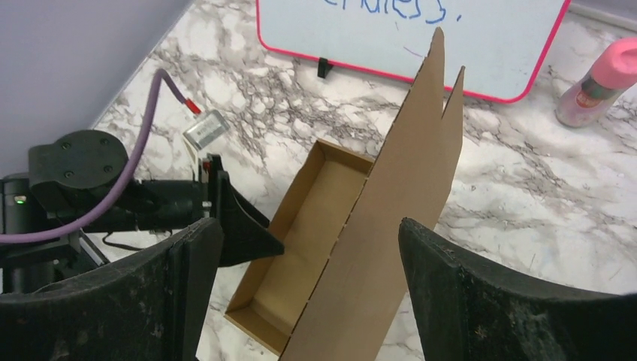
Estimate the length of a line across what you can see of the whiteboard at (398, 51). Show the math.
Actual size ≈ 38.5 cm
Edges: (275, 51), (545, 51)
Size in pixels = 545 - 275 = 270 px
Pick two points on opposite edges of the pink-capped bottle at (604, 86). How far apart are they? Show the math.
Actual size ≈ 4.3 cm
Edges: (589, 71), (617, 98)
Size in pixels = √((617 - 589)² + (98 - 71)²) = 39 px
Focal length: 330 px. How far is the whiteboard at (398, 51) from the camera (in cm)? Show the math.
Distance = focal length × actual size / size in pixels = 330 × 38.5 / 270 = 47.1 cm
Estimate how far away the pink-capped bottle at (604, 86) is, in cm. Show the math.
Distance = focal length × actual size / size in pixels = 330 × 4.3 / 39 = 36.4 cm
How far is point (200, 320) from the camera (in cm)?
12.2
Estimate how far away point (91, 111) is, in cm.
67.2
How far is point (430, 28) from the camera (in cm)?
42.1
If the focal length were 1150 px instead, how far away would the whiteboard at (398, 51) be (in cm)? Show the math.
Distance = focal length × actual size / size in pixels = 1150 × 38.5 / 270 = 164.0 cm
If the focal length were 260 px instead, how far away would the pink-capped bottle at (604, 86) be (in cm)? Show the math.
Distance = focal length × actual size / size in pixels = 260 × 4.3 / 39 = 28.7 cm
